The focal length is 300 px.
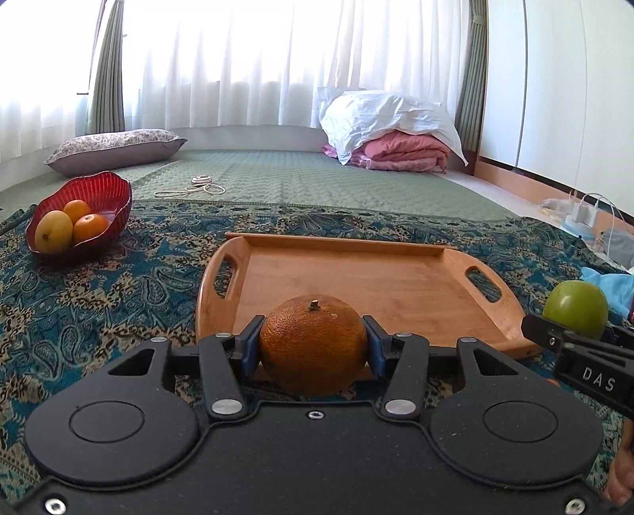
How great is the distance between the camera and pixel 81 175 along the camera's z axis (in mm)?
961

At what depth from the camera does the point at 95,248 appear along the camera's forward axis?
0.351 m

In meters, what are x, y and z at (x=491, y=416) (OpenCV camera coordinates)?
(0.040, 0.038, 0.050)

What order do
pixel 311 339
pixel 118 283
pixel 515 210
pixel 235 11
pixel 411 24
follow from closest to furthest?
pixel 311 339 → pixel 118 283 → pixel 515 210 → pixel 235 11 → pixel 411 24

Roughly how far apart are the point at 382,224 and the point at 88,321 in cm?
52.4

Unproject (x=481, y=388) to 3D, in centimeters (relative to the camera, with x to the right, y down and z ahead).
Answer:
(4.3, 3.6, 6.1)

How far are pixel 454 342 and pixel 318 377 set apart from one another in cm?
22.5

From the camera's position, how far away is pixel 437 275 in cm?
40.6

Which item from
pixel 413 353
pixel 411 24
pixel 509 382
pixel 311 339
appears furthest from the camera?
pixel 411 24

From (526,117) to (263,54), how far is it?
1.438m

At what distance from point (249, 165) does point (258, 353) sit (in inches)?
44.97

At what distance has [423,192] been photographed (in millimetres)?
984

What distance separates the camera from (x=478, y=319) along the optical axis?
31.1 cm

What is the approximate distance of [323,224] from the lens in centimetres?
56.9

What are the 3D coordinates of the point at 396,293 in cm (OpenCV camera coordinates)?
(10.1, 5.5, 35.4)

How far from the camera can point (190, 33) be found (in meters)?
1.235

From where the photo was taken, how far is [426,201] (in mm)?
861

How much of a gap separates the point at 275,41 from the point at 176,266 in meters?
1.530

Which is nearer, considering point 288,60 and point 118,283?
point 118,283

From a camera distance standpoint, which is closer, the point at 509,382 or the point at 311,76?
the point at 509,382

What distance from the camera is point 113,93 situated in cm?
118.9

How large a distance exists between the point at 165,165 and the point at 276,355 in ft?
3.825

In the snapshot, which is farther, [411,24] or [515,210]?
[411,24]
